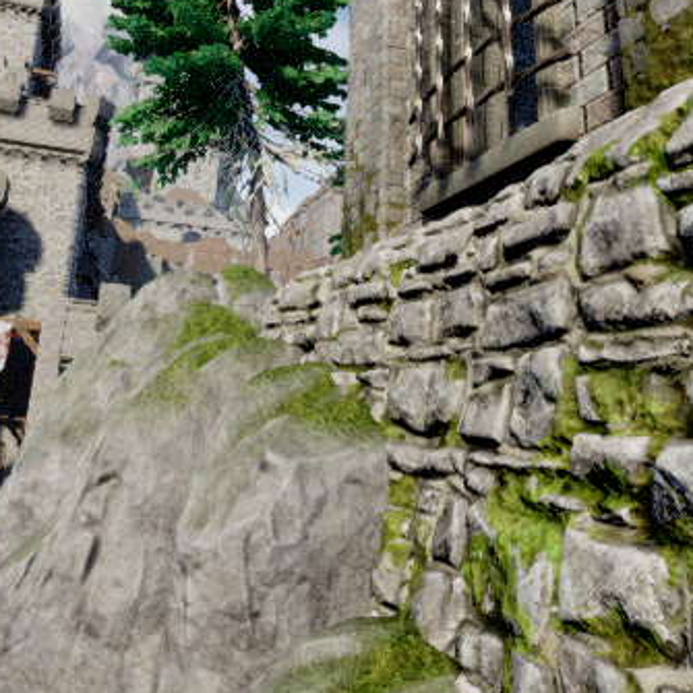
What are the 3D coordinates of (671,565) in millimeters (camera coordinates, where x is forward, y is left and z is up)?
(2596, -1049, -688)

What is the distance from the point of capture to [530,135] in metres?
4.42

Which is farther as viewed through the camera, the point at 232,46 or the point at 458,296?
the point at 232,46

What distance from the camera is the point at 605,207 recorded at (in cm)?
317

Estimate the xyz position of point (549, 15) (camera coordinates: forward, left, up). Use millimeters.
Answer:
(4393, -1360, 2242)

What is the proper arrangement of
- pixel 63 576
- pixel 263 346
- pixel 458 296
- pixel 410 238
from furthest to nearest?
pixel 263 346, pixel 410 238, pixel 63 576, pixel 458 296

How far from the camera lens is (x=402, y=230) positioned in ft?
20.7

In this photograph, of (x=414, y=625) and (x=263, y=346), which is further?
(x=263, y=346)

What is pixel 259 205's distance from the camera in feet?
40.9

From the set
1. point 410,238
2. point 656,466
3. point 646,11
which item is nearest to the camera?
point 656,466

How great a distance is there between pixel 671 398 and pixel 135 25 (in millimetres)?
11320

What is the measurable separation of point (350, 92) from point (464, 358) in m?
4.27

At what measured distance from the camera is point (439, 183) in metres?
5.48

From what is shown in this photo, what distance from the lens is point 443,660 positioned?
3683 mm

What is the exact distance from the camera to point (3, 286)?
32767mm

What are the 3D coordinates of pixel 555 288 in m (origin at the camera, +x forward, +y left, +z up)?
(3.40, -0.98, 0.31)

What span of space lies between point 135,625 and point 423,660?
2202mm

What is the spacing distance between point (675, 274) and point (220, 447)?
126 inches

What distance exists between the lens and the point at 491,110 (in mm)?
5827

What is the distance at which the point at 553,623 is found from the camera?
3043mm

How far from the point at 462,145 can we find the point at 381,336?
1.78 m

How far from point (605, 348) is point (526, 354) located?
0.58 meters

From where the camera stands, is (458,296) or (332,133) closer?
(458,296)
